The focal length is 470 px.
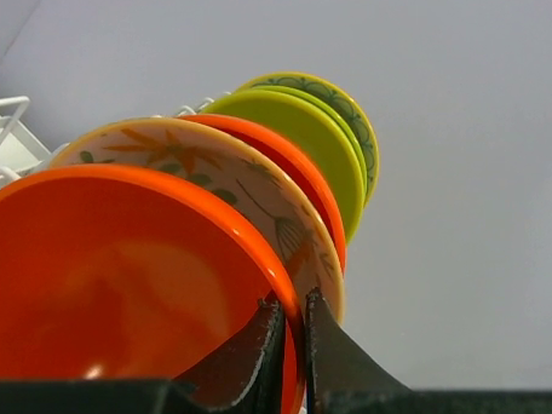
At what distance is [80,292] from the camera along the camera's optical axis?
17.6cm

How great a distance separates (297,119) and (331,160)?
2.8 centimetres

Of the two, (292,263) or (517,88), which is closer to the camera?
(292,263)

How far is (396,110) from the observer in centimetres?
50.6

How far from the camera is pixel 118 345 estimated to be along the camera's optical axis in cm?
18.1

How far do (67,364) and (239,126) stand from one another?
108 millimetres

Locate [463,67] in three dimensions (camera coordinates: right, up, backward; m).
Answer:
(0.190, 0.142, -0.474)

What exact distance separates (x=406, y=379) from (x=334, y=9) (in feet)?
1.520

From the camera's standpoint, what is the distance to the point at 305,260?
0.172 meters

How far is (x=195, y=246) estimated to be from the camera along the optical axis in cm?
17.3

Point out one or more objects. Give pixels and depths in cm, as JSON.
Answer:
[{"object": "end orange bowl", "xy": [104, 275], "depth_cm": 17.8}]

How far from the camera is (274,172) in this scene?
158 millimetres

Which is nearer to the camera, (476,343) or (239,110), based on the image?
(239,110)

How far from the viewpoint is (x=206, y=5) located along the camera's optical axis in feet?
1.714

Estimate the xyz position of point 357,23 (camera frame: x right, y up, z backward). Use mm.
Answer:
(84, 187, -490)

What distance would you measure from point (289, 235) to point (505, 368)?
52.1 centimetres

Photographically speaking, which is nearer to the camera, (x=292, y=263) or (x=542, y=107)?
(x=292, y=263)

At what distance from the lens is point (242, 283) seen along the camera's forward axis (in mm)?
172
